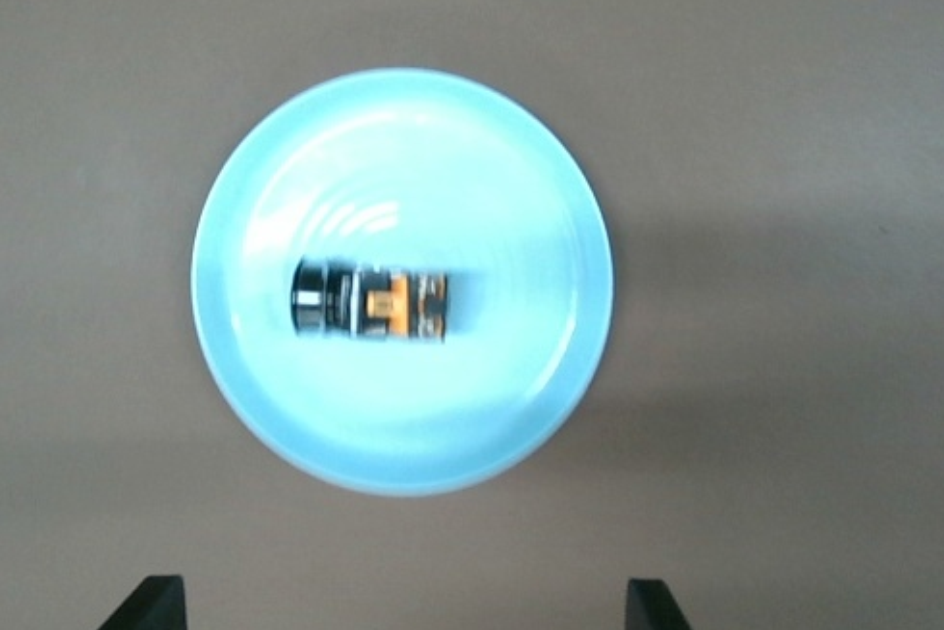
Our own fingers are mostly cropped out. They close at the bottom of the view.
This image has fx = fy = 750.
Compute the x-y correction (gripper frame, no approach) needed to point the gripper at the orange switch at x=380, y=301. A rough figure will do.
It's 2 centimetres left and 6 centimetres up in the gripper's frame.
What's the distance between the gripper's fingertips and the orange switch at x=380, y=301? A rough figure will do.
The orange switch at x=380, y=301 is 17 centimetres away.
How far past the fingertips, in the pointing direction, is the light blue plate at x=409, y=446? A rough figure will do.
19 centimetres forward.
